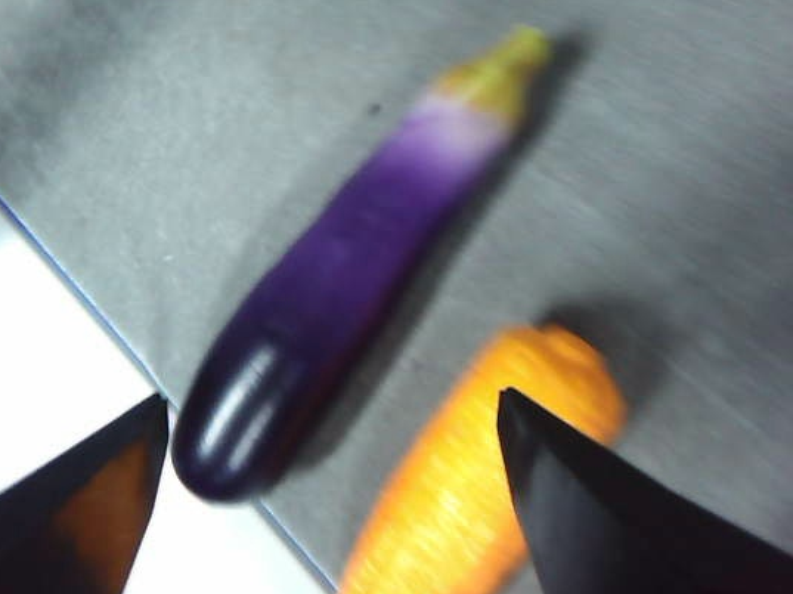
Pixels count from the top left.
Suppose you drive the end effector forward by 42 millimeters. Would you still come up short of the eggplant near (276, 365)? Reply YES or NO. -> YES
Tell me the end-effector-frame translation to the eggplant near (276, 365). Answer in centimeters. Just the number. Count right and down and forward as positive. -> -2, 5, 9
